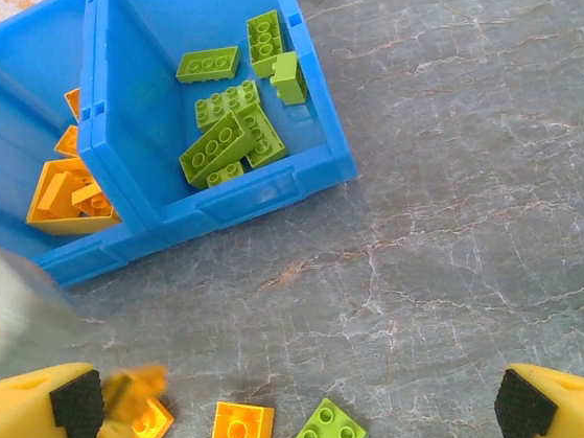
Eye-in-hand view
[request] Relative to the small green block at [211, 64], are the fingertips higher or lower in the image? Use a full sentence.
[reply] The fingertips are lower in the image.
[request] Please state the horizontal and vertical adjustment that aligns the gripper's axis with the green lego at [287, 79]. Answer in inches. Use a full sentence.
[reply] Lining the jaws up with the green lego at [287, 79] requires a translation of 0.3 inches left and 1.4 inches up.
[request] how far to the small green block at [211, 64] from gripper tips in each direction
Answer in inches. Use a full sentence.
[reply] The move that takes the tool tip to the small green block at [211, 64], in its own frame, is 3.4 inches left, 1.7 inches up and 14.4 inches forward.
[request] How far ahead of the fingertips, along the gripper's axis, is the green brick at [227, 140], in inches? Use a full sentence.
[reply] Moving straight along its axis, the tool tip reaches the level of the green brick at [227, 140] after 10.2 inches.
